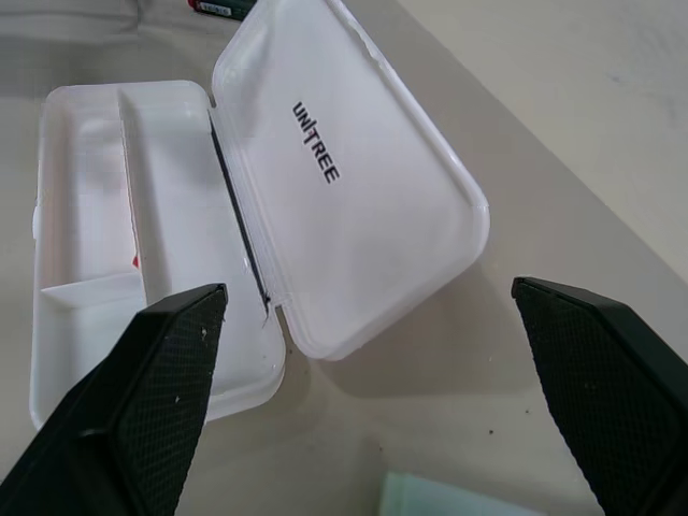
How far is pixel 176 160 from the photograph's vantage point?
23.8 centimetres

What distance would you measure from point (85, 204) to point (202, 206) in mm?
62

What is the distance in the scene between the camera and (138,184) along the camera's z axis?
0.222 m

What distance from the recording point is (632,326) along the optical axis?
0.229ft

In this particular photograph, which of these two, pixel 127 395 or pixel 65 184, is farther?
pixel 65 184

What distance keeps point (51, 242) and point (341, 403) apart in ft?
0.517

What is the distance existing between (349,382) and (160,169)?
155 mm

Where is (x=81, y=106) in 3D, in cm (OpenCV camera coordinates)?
(-15.1, -8.9, 24.6)

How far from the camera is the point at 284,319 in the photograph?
0.187 meters

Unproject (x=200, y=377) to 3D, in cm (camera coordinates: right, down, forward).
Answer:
(-2.7, 2.4, 8.4)

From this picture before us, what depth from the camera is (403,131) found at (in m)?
0.144

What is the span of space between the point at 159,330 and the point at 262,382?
0.337 feet

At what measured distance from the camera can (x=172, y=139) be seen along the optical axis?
24.7 centimetres

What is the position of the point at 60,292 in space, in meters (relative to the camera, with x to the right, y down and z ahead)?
(-0.120, 0.015, 0.181)

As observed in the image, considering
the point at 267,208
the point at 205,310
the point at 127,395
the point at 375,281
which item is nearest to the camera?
the point at 127,395

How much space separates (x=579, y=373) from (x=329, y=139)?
0.128m

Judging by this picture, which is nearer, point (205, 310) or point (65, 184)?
point (205, 310)

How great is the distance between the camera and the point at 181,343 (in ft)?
0.246

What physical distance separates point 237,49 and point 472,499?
244 millimetres

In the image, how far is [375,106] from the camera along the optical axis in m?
0.155

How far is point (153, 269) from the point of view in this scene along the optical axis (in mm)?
195

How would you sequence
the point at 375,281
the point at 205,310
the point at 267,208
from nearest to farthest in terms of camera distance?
the point at 205,310 → the point at 375,281 → the point at 267,208

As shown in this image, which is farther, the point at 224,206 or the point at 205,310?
the point at 224,206
